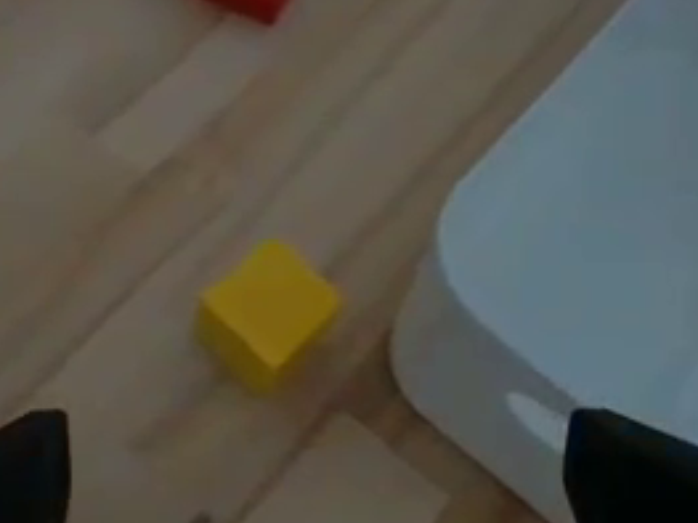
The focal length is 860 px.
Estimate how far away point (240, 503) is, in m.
0.250
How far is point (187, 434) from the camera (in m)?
0.255
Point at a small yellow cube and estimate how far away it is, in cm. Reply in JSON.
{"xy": [266, 311], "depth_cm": 23.9}
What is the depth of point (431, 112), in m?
0.304
